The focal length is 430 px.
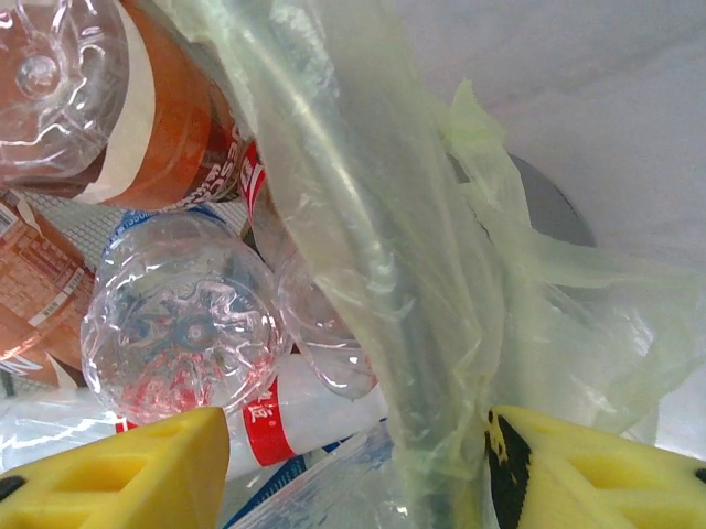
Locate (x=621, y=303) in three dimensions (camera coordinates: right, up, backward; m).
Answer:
(0.181, -0.025, -0.285)

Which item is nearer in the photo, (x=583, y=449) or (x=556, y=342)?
(x=583, y=449)

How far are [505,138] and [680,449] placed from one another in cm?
23.8

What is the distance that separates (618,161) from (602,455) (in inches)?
10.63

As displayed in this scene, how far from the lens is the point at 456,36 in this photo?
0.339m

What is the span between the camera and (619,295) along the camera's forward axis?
0.286m

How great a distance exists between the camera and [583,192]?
29.5 centimetres

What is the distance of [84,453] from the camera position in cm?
7.0

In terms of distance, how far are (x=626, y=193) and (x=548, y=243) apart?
0.056 meters

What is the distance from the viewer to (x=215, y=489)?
0.283 feet

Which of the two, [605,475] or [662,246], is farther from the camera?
[662,246]

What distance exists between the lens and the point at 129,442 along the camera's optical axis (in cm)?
7.4

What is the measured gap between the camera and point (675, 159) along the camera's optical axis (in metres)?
0.262

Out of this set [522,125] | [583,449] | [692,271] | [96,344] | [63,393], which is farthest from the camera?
[522,125]

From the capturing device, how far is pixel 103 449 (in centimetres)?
7.2

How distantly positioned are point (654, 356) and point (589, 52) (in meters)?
0.203

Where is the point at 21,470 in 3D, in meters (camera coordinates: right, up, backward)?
(-0.050, -0.031, -0.066)
